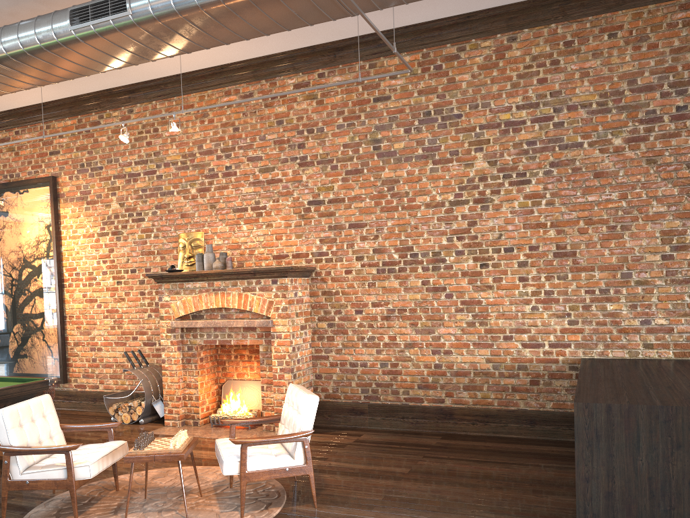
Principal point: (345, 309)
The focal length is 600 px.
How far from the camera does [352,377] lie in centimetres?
701

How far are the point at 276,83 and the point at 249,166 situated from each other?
3.39 feet

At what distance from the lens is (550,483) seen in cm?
483

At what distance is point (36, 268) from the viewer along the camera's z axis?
8822mm

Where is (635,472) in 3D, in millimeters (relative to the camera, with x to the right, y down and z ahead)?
(1825, 1020, 3759)

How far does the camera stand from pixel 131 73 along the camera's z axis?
7425 millimetres

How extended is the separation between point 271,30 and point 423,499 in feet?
12.6

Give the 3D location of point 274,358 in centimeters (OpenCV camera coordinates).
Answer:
(-80, 55, 677)

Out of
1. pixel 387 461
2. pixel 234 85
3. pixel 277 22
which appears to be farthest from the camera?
pixel 234 85

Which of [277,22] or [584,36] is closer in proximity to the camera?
[277,22]

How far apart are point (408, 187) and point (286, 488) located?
11.5 feet

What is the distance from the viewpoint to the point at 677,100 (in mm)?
5590

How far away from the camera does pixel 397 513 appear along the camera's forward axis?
432 centimetres

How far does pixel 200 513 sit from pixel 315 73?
16.5ft

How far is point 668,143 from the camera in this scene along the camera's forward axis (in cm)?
564

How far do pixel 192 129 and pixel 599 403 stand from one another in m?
6.04

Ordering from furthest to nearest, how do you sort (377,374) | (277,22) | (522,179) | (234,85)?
(234,85)
(377,374)
(522,179)
(277,22)

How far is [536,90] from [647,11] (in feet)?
3.83

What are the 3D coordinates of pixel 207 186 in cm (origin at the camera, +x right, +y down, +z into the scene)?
(-176, -158, 765)

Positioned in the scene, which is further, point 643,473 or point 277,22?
point 277,22

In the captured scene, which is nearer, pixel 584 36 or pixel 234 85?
pixel 584 36

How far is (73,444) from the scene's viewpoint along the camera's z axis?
4.29m

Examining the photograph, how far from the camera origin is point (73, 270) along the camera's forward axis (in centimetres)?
861
